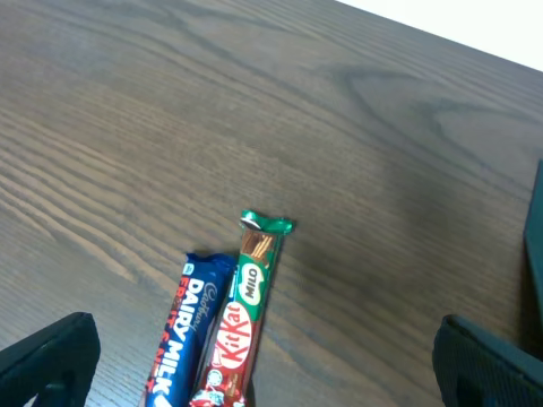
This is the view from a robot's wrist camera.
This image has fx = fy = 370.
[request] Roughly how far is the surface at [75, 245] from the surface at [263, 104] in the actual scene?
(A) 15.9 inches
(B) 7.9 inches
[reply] B
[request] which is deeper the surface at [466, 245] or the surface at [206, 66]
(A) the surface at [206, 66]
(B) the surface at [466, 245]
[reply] A
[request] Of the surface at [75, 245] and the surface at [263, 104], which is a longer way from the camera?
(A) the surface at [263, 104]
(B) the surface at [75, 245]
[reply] A
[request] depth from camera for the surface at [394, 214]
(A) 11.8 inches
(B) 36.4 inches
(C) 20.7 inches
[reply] A
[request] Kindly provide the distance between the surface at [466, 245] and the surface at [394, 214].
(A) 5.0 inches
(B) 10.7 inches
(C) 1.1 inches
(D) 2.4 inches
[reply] D
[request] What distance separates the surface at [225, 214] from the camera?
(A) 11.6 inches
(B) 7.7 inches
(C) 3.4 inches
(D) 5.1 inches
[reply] A
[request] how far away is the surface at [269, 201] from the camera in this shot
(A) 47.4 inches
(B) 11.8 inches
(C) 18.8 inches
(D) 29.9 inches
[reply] B
